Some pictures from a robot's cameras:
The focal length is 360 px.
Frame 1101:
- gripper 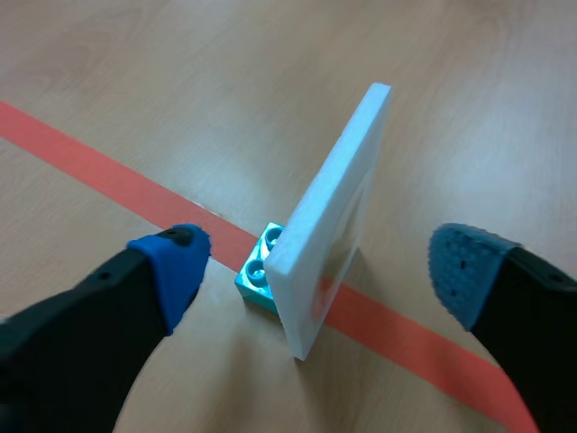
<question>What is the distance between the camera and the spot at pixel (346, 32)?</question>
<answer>23.8 cm, roughly.</answer>
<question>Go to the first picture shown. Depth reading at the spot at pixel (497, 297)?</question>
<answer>Its depth is about 8.9 cm.</answer>
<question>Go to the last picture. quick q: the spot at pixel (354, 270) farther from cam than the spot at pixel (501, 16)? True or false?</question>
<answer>false</answer>
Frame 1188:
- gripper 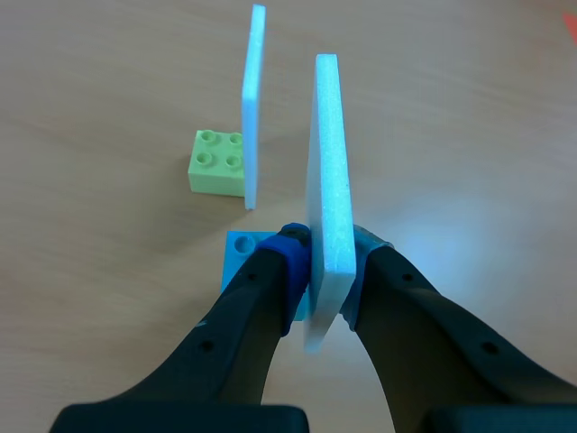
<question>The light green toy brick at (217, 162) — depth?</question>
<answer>About 19.1 cm from the camera.</answer>
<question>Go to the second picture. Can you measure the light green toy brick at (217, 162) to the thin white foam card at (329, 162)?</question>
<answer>I get 11.0 cm.</answer>
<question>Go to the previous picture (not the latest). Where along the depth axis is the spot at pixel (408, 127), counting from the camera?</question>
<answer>Looks like 19.8 cm.</answer>
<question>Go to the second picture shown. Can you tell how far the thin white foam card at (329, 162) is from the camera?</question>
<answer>9.5 cm.</answer>
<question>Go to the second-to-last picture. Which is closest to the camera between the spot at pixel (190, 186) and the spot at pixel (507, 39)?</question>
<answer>the spot at pixel (190, 186)</answer>
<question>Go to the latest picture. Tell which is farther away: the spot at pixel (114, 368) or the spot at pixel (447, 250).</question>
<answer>The spot at pixel (447, 250) lies farther out.</answer>
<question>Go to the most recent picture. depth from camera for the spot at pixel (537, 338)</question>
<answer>That's 19.3 cm.</answer>
